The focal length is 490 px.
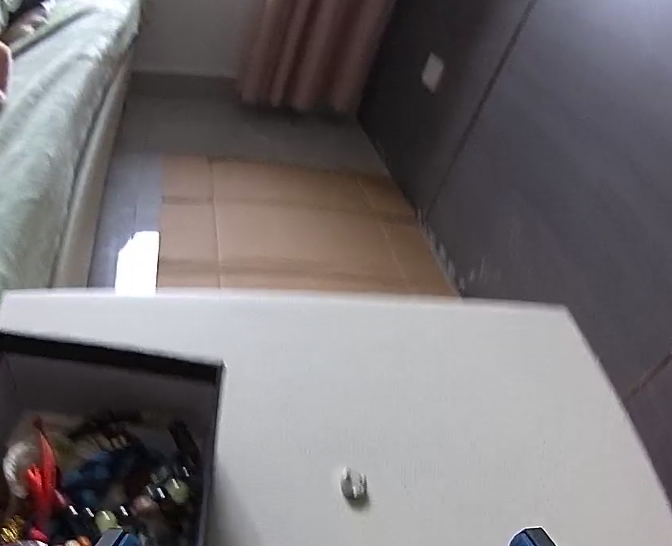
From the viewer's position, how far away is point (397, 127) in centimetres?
149.0

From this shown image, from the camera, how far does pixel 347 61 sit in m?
1.563

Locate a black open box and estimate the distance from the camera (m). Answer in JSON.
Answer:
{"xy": [96, 401], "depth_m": 0.185}

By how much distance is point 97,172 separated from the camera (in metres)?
0.820

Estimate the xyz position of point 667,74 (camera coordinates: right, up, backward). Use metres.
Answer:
(0.532, 0.368, -0.621)

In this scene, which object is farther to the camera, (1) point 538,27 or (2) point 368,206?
(2) point 368,206

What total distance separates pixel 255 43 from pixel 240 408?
57.72 inches

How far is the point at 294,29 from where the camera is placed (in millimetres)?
1397

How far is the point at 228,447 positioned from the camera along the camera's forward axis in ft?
0.731

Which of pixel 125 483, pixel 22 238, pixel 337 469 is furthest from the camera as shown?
pixel 22 238

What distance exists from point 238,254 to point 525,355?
0.780 meters

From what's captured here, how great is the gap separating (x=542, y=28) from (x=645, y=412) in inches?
31.47

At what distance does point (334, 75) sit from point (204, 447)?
161.3 centimetres

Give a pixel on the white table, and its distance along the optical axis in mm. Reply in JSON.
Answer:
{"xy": [435, 401], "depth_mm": 284}

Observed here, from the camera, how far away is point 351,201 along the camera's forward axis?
1324 mm

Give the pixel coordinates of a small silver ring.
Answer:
(354, 483)

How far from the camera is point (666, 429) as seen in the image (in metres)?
0.583

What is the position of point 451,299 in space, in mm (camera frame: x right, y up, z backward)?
(268, -55, -1118)

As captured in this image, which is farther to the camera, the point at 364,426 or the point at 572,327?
the point at 572,327

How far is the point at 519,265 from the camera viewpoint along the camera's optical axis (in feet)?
3.139
